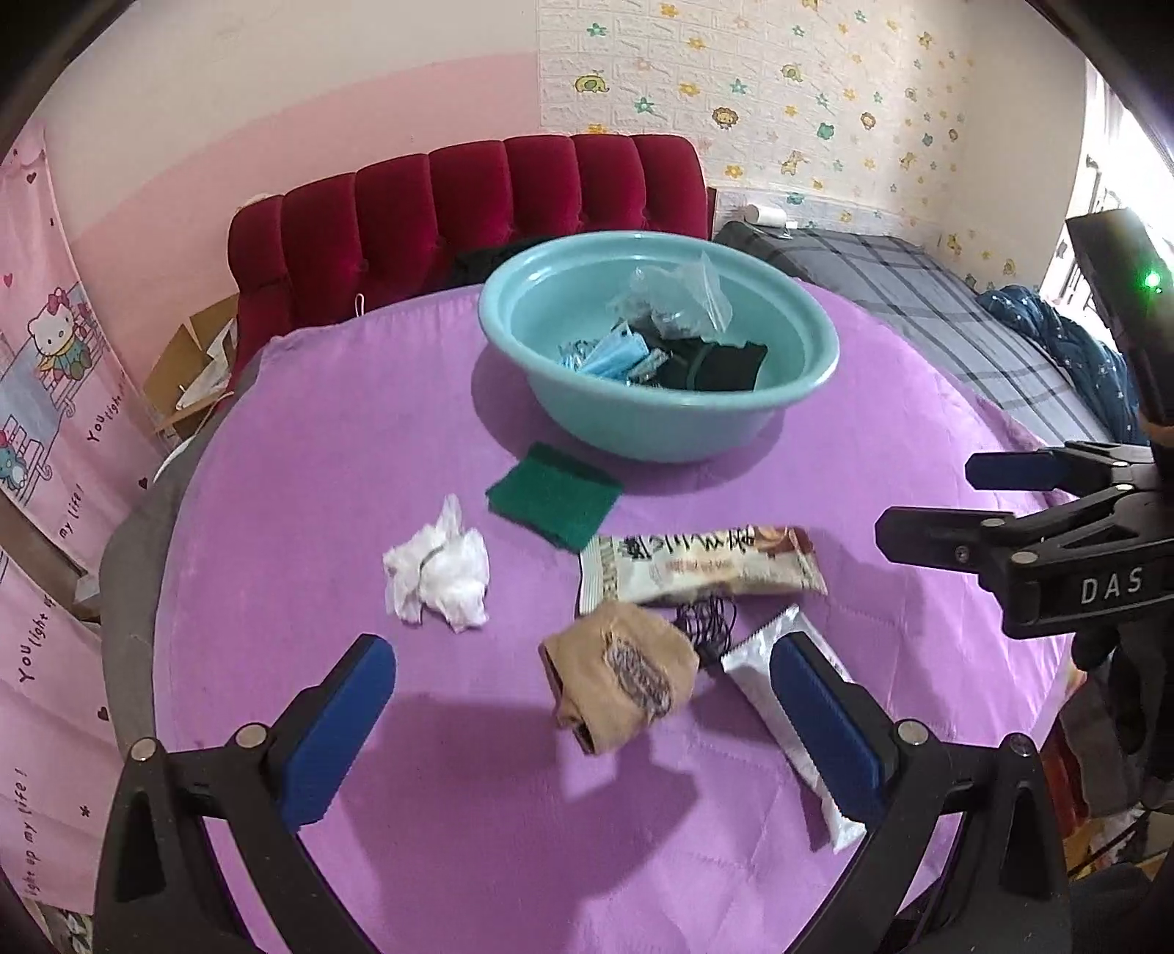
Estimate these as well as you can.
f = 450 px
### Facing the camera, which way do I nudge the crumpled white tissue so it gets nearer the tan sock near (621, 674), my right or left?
Left

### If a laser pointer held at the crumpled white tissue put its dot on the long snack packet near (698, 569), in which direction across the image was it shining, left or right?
Right

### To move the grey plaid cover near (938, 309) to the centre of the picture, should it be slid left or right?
Left

